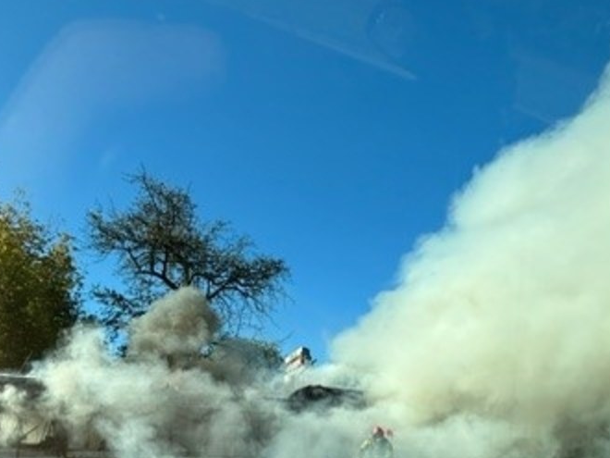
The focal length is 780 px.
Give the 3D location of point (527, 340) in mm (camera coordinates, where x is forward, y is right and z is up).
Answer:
(14513, 4230, -2130)

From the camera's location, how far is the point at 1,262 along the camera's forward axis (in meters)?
21.8

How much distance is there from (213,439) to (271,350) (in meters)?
11.5

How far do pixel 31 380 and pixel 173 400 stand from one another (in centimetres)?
241

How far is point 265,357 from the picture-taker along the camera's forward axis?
2244cm

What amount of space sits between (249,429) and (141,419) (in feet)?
6.58

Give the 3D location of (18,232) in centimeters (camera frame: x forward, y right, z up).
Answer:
(2316, -837, -12)

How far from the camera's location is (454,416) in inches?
586

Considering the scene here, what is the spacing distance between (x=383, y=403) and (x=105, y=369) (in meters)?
5.50

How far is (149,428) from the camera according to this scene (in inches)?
520

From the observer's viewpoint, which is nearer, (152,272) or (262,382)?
(262,382)

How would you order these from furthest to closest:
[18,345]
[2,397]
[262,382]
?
1. [18,345]
2. [262,382]
3. [2,397]

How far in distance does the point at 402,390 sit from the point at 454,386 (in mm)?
1097

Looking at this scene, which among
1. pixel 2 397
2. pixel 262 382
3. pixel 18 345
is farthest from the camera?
pixel 18 345

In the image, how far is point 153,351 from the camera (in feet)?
53.3

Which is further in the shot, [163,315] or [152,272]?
[152,272]

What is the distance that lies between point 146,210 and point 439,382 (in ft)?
40.9

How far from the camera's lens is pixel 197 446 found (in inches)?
534

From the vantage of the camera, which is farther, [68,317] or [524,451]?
[68,317]

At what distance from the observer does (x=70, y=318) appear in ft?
78.0

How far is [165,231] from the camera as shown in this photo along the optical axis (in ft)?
79.4

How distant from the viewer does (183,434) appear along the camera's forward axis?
532 inches

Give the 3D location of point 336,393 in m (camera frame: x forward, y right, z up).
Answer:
(15.50, 0.65, -3.31)
